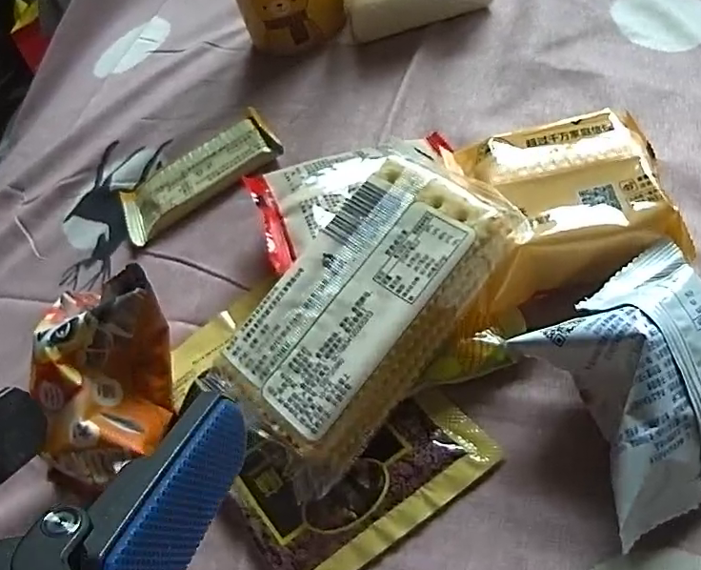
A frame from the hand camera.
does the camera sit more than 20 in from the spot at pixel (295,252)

no

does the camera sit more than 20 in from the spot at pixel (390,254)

no

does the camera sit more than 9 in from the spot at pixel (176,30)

yes

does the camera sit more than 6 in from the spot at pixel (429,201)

yes

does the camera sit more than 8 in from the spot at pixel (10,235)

yes

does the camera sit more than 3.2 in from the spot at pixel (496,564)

yes

